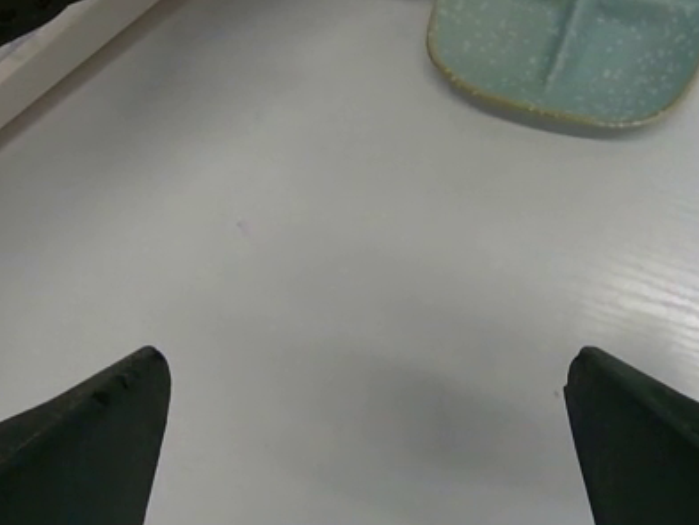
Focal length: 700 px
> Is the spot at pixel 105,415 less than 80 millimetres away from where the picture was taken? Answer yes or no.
No
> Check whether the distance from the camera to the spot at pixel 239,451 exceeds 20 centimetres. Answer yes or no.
Yes
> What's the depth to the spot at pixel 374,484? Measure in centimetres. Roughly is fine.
36
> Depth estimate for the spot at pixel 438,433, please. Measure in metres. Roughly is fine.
0.35
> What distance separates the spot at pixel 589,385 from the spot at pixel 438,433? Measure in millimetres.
231
